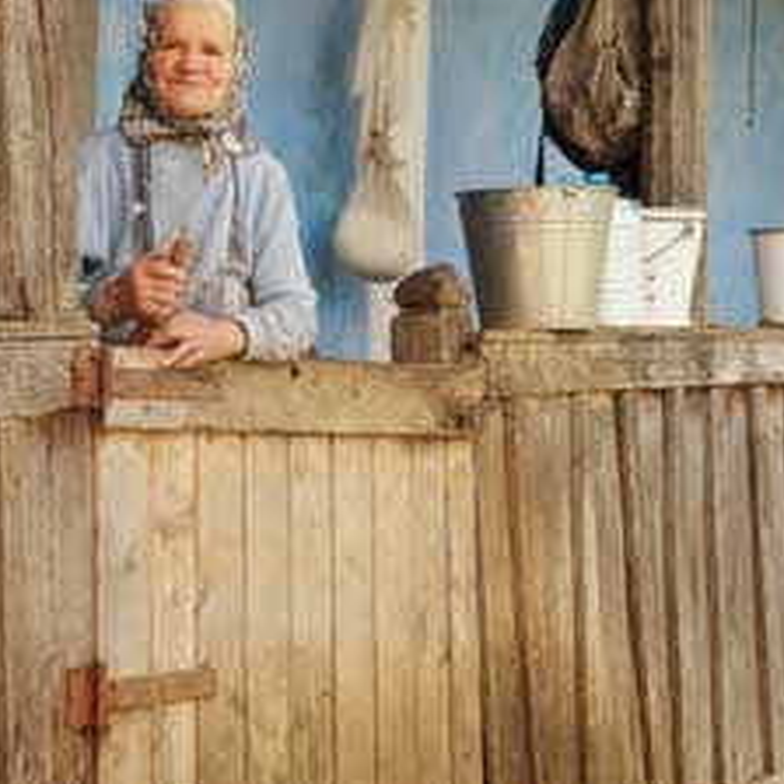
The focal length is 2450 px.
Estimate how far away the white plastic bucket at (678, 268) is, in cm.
623.0
